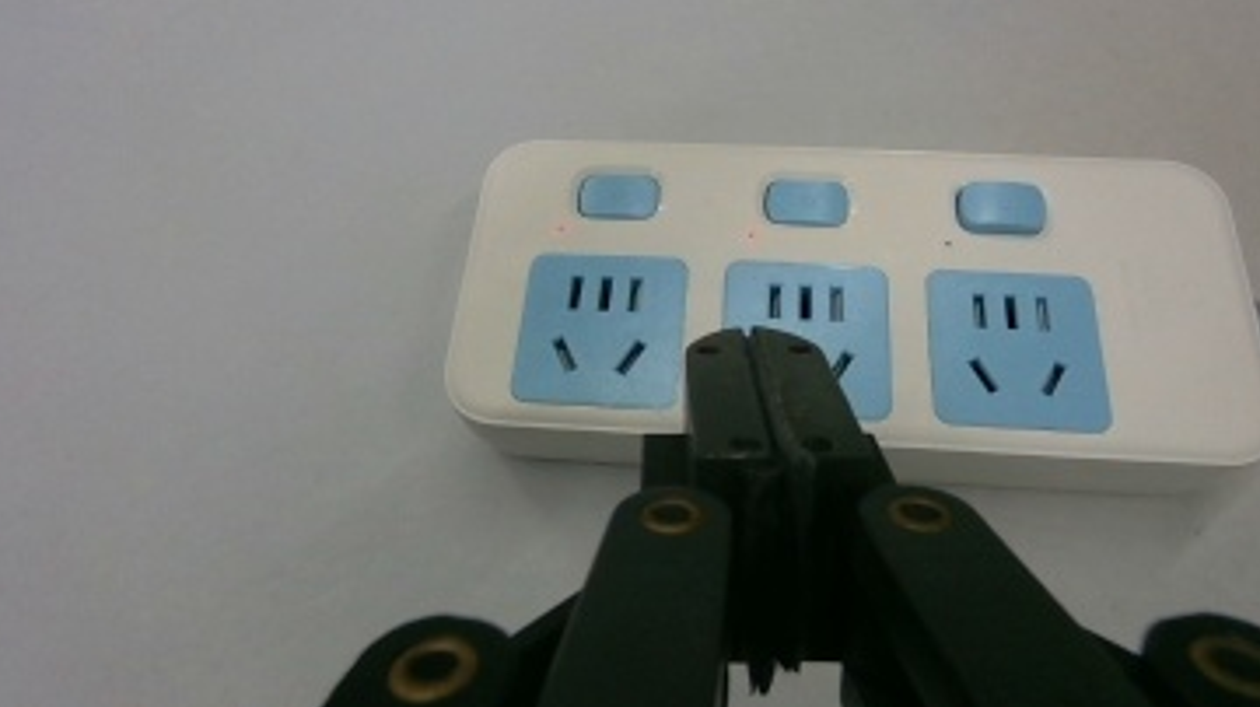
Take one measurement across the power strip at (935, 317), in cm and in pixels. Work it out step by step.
Real size ≈ 16.5 cm
Edges: (459, 297), (1257, 331)
Size in the image = √((1257 - 459)² + (331 - 297)²) = 799 px
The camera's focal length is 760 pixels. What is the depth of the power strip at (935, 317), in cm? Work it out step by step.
Distance = focal length · real size / size in the image = 760 · 16.5 / 799 = 15.7 cm
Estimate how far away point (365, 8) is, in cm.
23.8
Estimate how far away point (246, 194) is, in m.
0.211
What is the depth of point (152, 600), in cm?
16.7
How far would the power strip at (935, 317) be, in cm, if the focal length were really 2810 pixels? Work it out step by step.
Distance = focal length · real size / size in the image = 2810 · 16.5 / 799 = 58.0 cm
